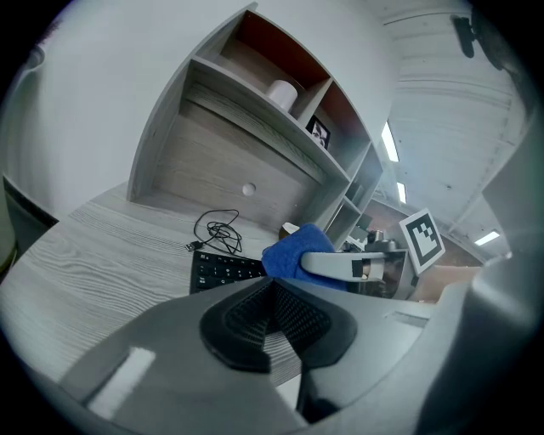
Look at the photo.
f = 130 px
[request] Please tell me the depth of the point at [303, 110] as seen from the camera.
[reply] 30.6 centimetres
[request] camera to the point at [335, 172] longer than camera to the point at [371, 254]?
[reply] yes
[request] What depth would a depth sensor at the camera report for the point at [201, 144]?
[reply] 32.6 centimetres
[request] Which object, the point at [179, 192] or the point at [178, 114], has more distance to the camera?
[reply] the point at [179, 192]
[request] Tell me the distance from the viewpoint to the point at [282, 219].
[reply] 58.4 centimetres
[request] The point at [282, 219] to the point at [201, 144], how far?
[reply] 43.4 centimetres
